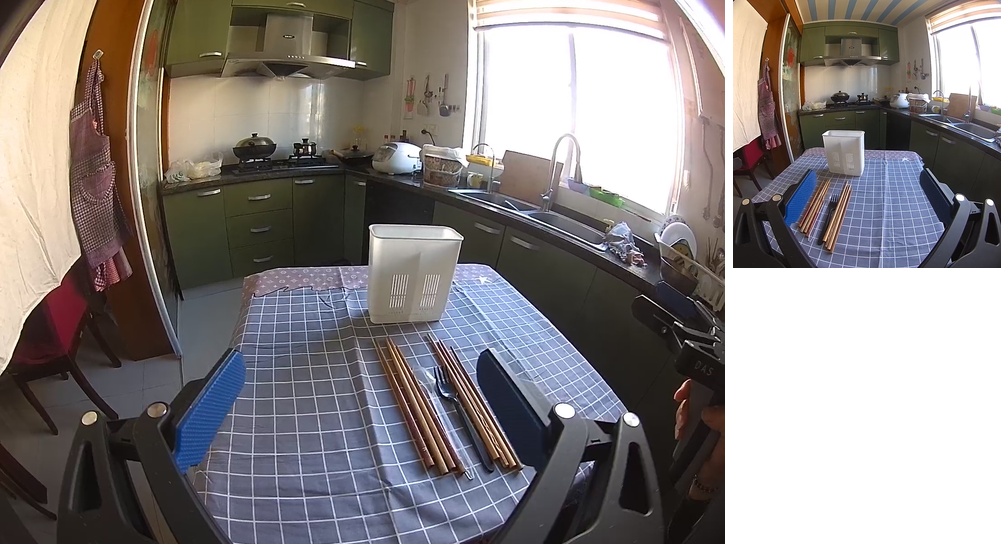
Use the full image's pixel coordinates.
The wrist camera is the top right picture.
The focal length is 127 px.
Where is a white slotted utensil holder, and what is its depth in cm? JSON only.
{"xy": [844, 152], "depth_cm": 43.2}
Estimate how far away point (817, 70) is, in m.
2.045
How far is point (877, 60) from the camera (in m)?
1.875
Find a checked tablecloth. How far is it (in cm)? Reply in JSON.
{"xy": [888, 198], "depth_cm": 34.7}
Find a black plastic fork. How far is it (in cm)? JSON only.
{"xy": [828, 214], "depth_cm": 28.4}
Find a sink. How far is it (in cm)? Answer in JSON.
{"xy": [971, 127], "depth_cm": 85.8}
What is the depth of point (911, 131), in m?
1.231
